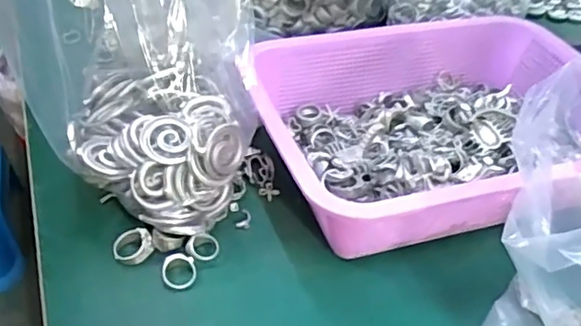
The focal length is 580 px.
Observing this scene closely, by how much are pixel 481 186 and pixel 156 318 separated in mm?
229

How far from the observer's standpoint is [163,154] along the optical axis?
1.336ft

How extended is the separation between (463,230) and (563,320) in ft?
0.303

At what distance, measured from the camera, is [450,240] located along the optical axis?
0.447 meters

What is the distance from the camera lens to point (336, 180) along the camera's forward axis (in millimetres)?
445

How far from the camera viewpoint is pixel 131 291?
1.294 feet

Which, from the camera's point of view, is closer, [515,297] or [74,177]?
[515,297]

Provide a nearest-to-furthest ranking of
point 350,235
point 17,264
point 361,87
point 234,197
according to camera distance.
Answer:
point 350,235
point 234,197
point 361,87
point 17,264

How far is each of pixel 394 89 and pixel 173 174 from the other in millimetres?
253

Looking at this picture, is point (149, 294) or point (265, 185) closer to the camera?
point (149, 294)

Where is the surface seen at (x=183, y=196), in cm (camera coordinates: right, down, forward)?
(-7.5, 2.4, 40.9)

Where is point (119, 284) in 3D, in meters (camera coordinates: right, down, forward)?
(-0.118, 0.084, 0.398)

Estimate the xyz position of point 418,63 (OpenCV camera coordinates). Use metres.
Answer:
(0.123, -0.095, 0.565)

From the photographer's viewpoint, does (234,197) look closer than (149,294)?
No

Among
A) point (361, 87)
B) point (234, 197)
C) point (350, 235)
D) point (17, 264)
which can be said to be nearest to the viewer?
point (350, 235)

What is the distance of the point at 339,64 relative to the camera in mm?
530

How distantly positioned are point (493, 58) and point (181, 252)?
36.3cm

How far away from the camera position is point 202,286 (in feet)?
1.329

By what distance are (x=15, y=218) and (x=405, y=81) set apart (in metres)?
1.316

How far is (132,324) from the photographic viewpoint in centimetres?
37.5

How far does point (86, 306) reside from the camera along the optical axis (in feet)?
1.248

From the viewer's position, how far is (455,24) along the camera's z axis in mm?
557

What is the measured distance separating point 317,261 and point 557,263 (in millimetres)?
176
